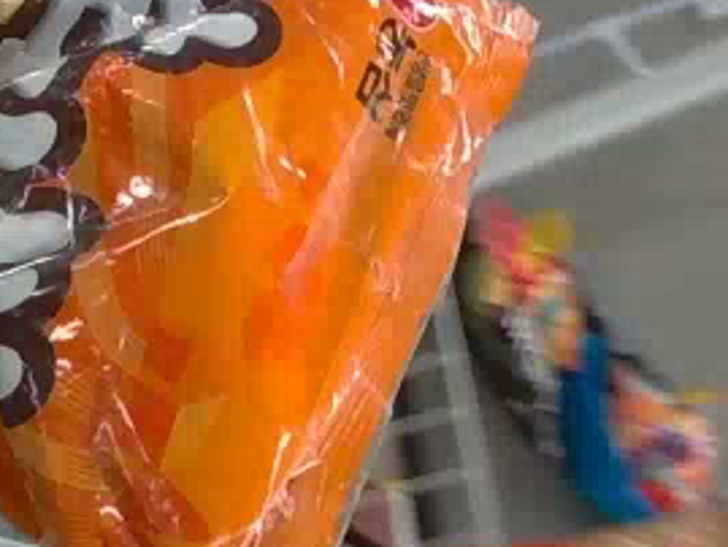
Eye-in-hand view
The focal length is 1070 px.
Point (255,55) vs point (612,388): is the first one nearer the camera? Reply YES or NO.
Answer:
YES
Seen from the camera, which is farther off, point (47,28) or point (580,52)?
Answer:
point (580,52)
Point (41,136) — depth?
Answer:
161 mm
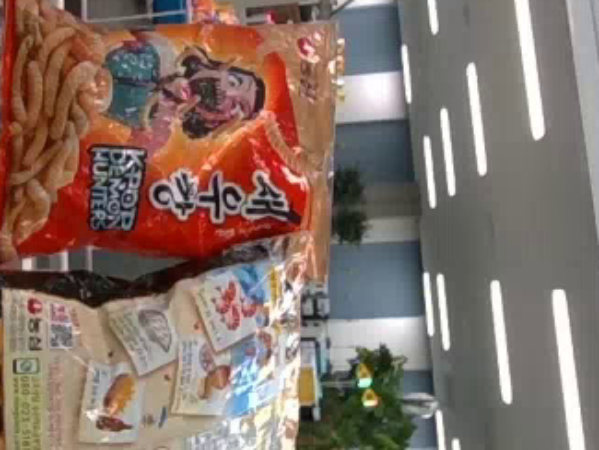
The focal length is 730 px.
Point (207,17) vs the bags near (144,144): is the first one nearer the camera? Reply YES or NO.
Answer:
NO
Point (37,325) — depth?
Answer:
357 mm
